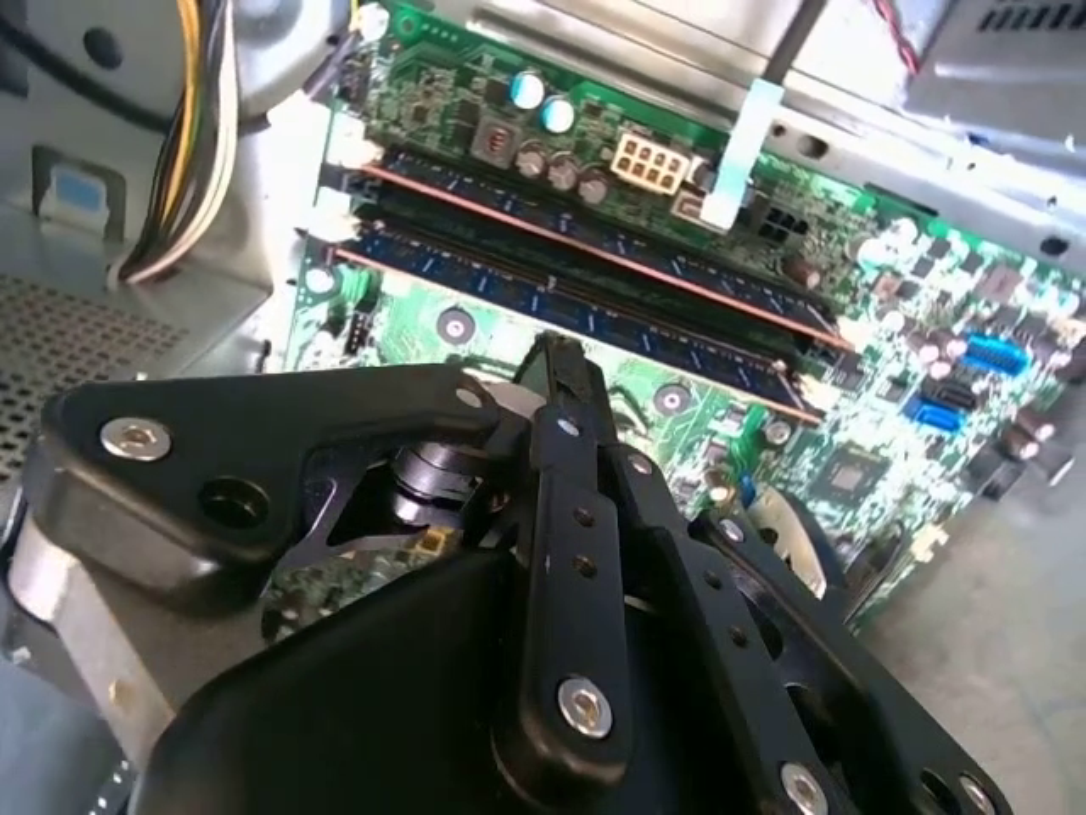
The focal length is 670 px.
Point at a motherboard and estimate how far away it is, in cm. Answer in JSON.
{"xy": [845, 352], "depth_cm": 19.4}
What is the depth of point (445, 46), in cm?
17.4
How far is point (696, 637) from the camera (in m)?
0.080
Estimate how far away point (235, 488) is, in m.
0.071
